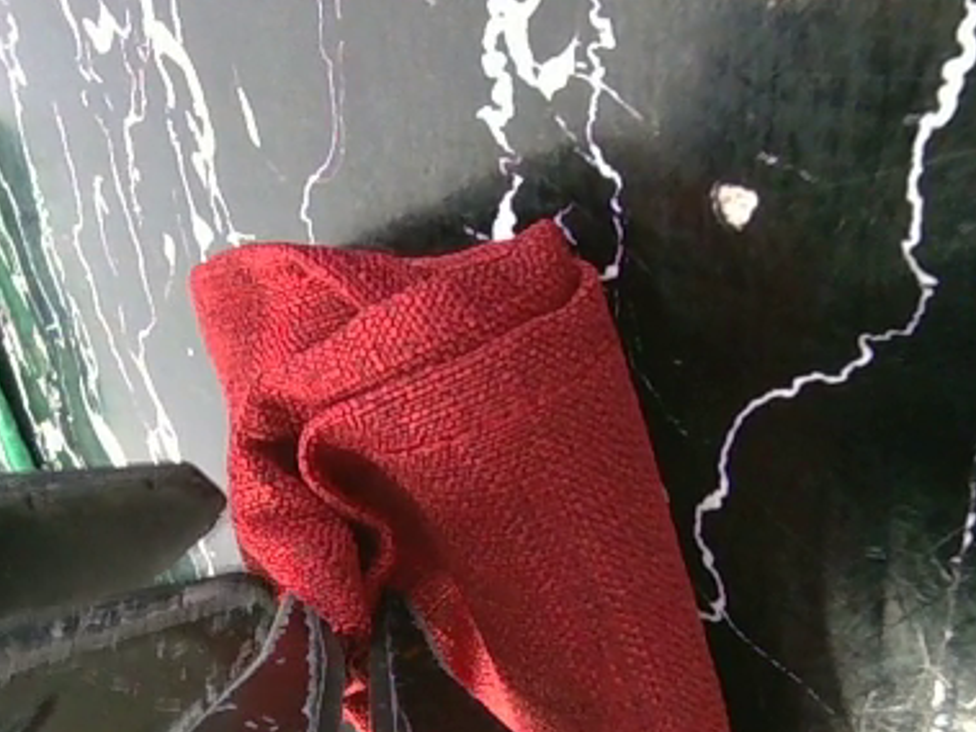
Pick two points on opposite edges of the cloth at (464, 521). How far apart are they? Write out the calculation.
Physical span ≈ 5.0 cm
Endpoints: (265, 577), (654, 468)
Apparent span = √((654 − 265)² + (577 − 468)²) = 404 px
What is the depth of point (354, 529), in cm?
12.9
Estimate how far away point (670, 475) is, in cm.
12.7
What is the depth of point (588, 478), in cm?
11.3
